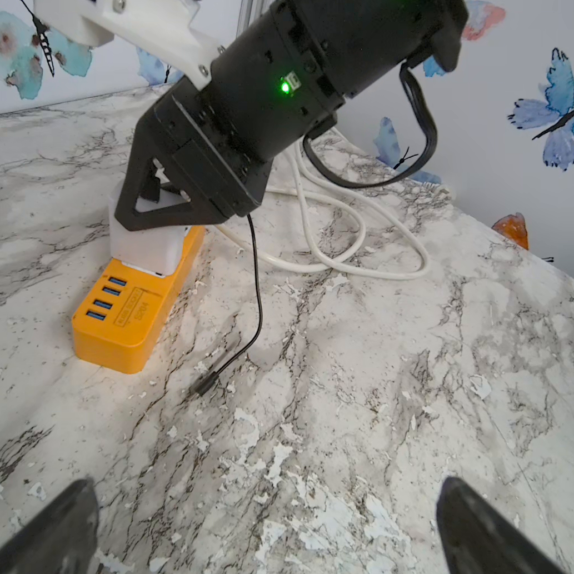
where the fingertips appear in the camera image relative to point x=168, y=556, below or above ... Above
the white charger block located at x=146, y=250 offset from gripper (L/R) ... Left: 81 mm
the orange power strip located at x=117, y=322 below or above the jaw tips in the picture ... Above
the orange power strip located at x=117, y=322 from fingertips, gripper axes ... Left: 94 mm, then down: 46 mm, then forward: 145 mm
